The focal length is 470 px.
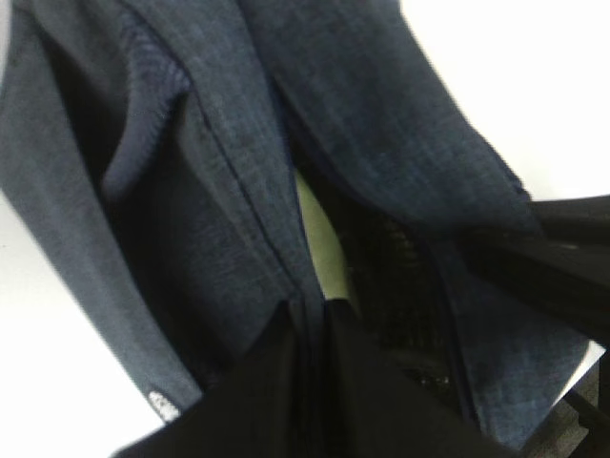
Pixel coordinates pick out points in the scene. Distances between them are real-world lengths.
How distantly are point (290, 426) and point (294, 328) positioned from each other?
32 millimetres

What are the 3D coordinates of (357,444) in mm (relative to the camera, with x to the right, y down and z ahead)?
(7, 30, 61)

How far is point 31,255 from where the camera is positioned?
0.281 m

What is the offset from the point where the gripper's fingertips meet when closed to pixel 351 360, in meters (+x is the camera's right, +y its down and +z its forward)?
(0.006, -0.005, -0.034)

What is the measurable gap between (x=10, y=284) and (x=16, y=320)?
0.021 meters

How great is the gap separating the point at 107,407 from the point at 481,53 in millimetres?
405

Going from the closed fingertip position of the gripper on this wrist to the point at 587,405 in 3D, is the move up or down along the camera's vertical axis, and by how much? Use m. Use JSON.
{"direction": "down", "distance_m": 0.554}

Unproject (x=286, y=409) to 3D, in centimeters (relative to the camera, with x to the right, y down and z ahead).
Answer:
(-0.3, 3.0, 7.1)

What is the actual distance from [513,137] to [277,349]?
1.338 ft

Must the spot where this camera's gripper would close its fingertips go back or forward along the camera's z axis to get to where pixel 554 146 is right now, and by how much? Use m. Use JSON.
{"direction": "forward", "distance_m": 0.338}

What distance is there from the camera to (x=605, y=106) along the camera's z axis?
0.496m

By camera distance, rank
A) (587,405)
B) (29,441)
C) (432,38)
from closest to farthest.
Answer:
1. (29,441)
2. (432,38)
3. (587,405)

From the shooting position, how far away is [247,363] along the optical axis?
8.5cm

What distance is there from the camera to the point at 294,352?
0.090m

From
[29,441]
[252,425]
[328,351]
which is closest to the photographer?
[252,425]

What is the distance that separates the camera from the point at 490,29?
42.6 centimetres

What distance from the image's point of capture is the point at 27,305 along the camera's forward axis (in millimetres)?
280

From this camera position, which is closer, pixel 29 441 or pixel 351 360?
pixel 351 360

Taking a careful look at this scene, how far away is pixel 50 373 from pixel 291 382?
0.864 feet

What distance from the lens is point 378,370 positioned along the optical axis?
84 millimetres

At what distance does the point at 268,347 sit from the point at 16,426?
10.44 inches

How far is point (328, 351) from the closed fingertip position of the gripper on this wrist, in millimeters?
25

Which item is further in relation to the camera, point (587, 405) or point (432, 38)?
point (587, 405)

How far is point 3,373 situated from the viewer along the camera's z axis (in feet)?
0.898

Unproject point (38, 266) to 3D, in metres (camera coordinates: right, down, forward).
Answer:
(-0.159, 0.032, 0.283)

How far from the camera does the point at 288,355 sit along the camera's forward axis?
88mm
